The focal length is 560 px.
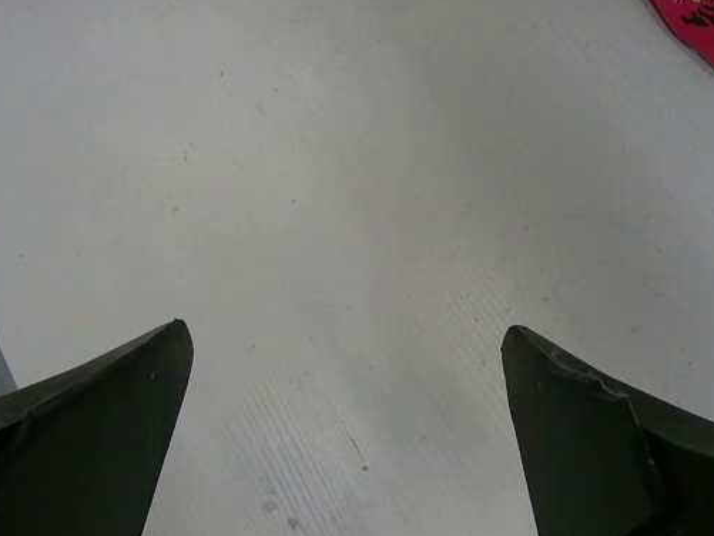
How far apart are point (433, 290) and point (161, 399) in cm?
19.6

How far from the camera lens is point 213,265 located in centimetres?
32.6

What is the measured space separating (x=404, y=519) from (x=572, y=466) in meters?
0.207

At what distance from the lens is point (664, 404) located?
0.302ft

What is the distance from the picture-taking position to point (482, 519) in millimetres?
279

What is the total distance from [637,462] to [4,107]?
417 millimetres

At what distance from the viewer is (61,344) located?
0.330 meters

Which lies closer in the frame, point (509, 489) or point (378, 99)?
point (509, 489)

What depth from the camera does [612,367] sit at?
283mm

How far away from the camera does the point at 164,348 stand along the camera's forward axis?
0.132 metres

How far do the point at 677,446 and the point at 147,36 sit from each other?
0.381 metres

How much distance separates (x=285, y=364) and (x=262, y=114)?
149 mm

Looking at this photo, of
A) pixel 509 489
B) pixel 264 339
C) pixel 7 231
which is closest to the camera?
pixel 509 489

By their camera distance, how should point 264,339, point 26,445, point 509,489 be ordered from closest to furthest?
point 26,445 → point 509,489 → point 264,339

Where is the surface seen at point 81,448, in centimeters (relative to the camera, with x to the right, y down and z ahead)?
(-4.6, 3.0, 9.4)

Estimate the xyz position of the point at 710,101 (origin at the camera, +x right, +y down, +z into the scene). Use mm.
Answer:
(194, -91, 301)

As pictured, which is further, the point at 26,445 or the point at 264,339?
the point at 264,339

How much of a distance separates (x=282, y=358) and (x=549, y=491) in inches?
8.38

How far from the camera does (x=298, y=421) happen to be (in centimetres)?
30.2

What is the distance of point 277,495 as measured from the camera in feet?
0.971

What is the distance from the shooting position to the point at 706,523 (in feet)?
0.198

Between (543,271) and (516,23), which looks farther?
(516,23)

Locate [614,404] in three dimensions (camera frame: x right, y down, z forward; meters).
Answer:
(0.042, 0.022, 0.090)
